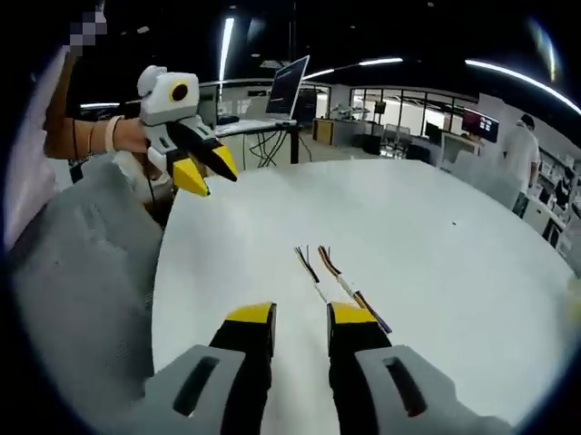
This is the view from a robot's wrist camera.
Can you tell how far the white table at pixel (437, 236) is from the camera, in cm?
31.3 cm

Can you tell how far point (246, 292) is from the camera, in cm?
21.5 cm

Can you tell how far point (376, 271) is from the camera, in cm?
24.6 cm

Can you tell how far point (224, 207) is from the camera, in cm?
39.2 cm

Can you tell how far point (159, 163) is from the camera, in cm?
16.9 cm

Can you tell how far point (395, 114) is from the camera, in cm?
457.9 cm

